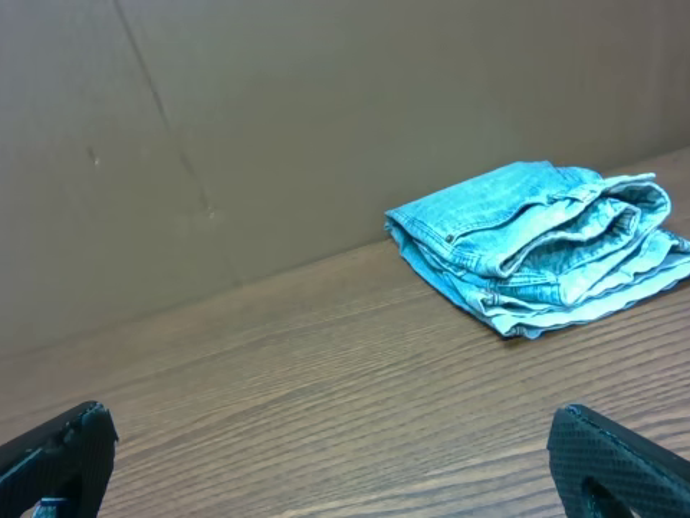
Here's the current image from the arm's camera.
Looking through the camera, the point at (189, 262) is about 62 cm away.
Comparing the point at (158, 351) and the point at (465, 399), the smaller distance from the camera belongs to the point at (465, 399).
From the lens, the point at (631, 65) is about 58 cm away.
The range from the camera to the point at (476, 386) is 35 cm.
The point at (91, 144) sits 54 cm from the camera.
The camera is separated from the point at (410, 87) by 56 cm.
